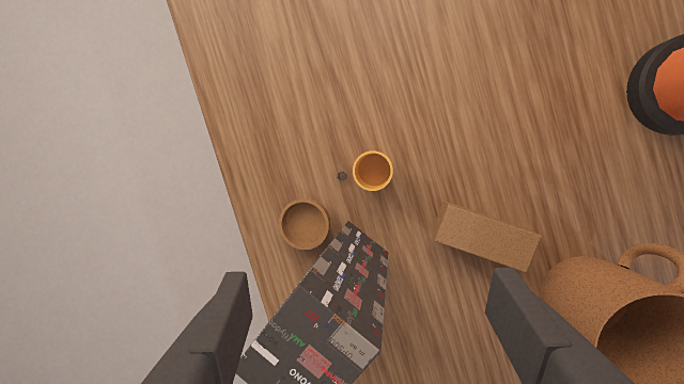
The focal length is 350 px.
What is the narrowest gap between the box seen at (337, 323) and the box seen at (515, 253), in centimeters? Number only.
5.0
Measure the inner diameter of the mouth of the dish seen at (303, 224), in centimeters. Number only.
4.9
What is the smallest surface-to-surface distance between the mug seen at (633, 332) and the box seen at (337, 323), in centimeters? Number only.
15.7
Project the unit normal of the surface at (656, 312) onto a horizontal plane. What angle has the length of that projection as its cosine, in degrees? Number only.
2
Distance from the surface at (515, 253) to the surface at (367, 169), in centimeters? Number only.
16.6
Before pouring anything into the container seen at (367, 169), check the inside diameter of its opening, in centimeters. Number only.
3.5
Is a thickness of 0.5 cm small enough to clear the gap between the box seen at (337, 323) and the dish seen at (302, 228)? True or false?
true
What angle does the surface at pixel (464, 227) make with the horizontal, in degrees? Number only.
0
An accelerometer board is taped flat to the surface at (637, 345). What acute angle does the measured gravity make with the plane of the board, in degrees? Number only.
2
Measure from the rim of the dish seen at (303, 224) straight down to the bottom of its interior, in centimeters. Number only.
1.3
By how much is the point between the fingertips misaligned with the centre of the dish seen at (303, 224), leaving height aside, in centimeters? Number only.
9.2
